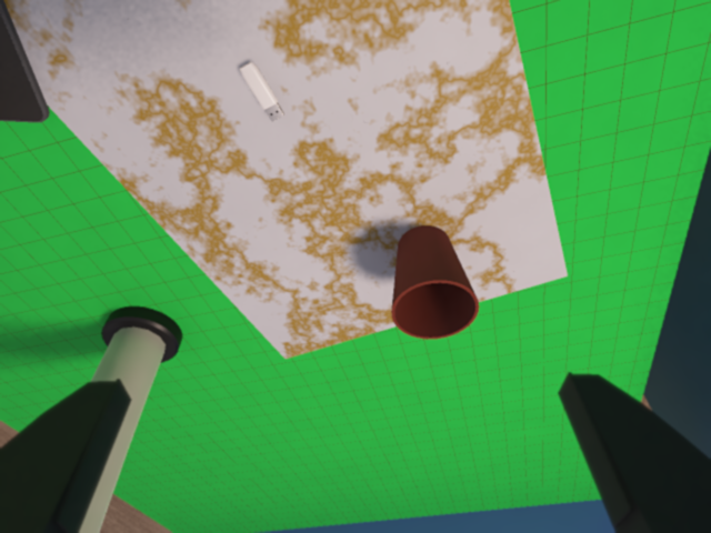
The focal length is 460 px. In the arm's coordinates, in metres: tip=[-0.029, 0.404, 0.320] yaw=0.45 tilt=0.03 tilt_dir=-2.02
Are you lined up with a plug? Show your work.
Plug: pixel (261, 90)
Where the gripper would land: (354, 25)
Gap right in the image ≈ -0.073 m
Gap up in the image ≈ -0.045 m
Image right, in the arm's axes = (cos(yaw), sin(yaw)) = (cos(0.45), sin(0.45)) = (0.900, 0.435)
Image up, in the arm's axes = (-sin(yaw), cos(yaw)) = (-0.435, 0.900)
Move = gap right × image right + gap up × image up = -0.073 × (0.900, 0.435) + (-0.045) × (-0.435, 0.900) = (-0.046, -0.072) m
Target = tip + move = (-0.029, 0.404) + (-0.046, -0.072) = (-0.075, 0.332) m
Length of the move = √((-0.046)² + (-0.072)²) = 0.085 m
Lined up (within 0.02 m)? 0.085 ≥ 0.02, so no
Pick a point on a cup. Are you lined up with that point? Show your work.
Cup: pixel (432, 301)
Where the gripper would land: (354, 25)
Gap right in the image ≈ 0.079 m
Gap up in the image ≈ -0.238 m
Image right, in the arm's axes = (cos(yaw), sin(yaw)) = (cos(0.45), sin(0.45)) = (0.900, 0.435)
Image up, in the arm's axes = (-sin(yaw), cos(yaw)) = (-0.435, 0.900)
Move = gap right × image right + gap up × image up = 0.079 × (0.900, 0.435) + (-0.238) × (-0.435, 0.900) = (0.175, -0.180) m
Target = tip + move = (-0.029, 0.404) + (0.175, -0.180) = (0.146, 0.224) m
Length of the move = √(0.175² + (-0.180)²) = 0.251 m
Lined up (within 0.02 m)? 0.251 ≥ 0.02, so no
